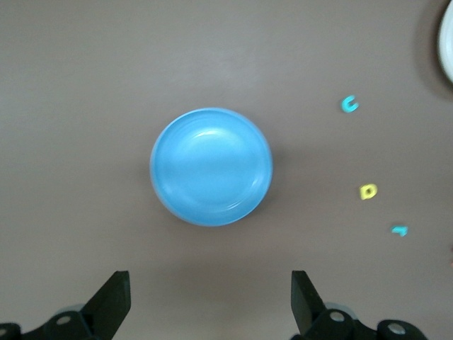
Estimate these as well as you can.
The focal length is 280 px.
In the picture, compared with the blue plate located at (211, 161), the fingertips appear lower.
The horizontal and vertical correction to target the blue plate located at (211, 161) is 0.8 inches to the left and 2.2 inches up.
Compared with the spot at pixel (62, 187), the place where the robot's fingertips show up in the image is lower.
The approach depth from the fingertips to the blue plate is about 12.2 inches.
